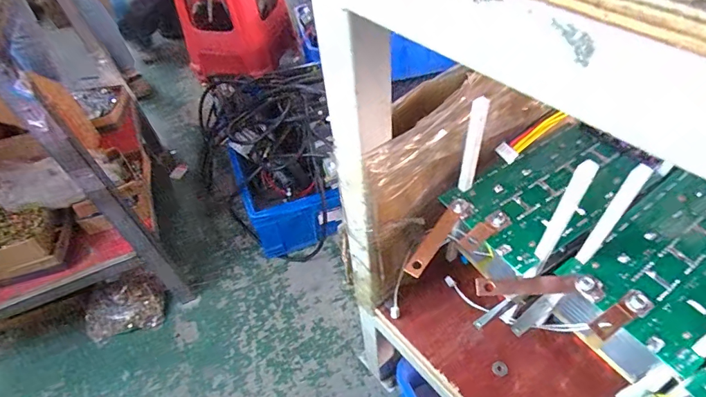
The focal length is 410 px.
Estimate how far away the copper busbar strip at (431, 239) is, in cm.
44.6
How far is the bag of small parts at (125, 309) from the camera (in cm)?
104.3
